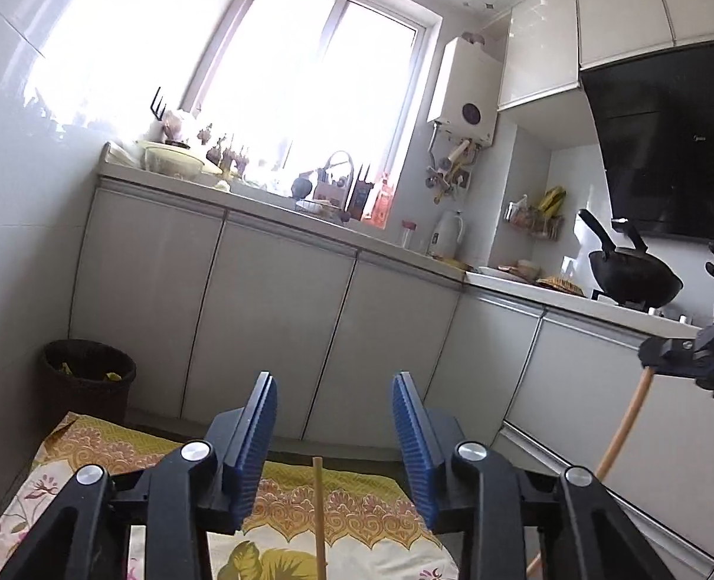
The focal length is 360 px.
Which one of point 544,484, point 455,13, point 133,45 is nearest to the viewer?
point 544,484

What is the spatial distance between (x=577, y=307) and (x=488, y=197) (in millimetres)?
999

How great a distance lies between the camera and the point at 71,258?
0.762 meters

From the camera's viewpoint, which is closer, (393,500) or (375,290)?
(393,500)

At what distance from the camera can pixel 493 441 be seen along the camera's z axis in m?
0.909

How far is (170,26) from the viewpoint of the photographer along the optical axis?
843mm

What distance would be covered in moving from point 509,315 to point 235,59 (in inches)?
65.56

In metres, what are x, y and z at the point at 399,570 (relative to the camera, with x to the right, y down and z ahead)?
(0.065, 0.390, 0.395)

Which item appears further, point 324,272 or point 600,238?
point 324,272

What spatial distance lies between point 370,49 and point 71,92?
1644mm

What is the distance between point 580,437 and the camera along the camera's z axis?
66.7cm

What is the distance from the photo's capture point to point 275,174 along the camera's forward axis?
5.169 feet

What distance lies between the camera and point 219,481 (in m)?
0.067

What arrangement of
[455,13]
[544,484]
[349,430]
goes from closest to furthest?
[544,484] → [349,430] → [455,13]

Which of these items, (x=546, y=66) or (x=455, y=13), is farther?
(x=455, y=13)

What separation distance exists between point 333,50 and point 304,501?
1944 mm

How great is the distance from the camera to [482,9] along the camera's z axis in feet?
4.996

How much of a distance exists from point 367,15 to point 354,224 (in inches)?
50.11

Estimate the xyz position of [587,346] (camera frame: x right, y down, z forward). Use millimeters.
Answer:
(544, 131, 727)

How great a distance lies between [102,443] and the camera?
1.382ft

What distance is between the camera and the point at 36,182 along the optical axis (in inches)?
18.82

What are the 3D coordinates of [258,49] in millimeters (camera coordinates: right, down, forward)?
(-478, -1214, 1497)

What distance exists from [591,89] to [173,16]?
1.480m
